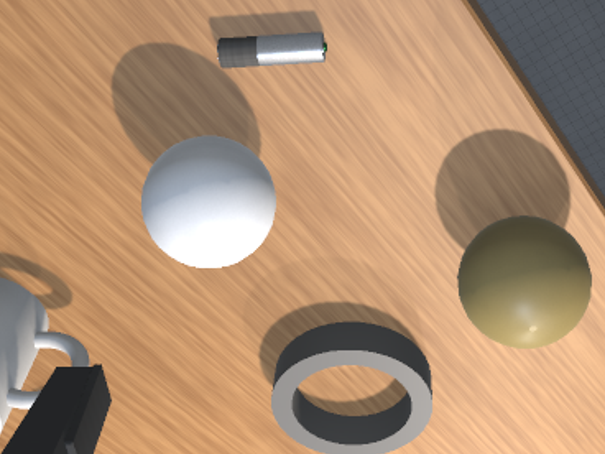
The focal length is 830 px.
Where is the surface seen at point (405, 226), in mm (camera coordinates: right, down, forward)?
(58, 0, 468)

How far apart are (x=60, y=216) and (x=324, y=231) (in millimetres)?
149

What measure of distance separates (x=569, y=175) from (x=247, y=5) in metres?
0.191

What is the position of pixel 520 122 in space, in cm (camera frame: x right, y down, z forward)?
(11.2, -5.4, 42.1)

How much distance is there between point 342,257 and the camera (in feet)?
1.593

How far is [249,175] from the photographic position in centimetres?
40.4

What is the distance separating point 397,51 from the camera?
1.322 ft

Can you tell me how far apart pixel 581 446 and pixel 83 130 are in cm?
39.2

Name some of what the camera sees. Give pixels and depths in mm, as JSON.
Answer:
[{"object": "battery", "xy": [272, 50], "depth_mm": 394}, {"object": "ball", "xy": [207, 201], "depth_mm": 394}]

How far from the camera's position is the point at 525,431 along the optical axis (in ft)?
1.865

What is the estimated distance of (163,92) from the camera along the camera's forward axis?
0.429 metres

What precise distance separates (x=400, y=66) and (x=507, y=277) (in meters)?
0.117

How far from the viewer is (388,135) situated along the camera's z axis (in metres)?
0.433

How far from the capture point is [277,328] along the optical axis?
0.525m

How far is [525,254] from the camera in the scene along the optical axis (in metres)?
0.409
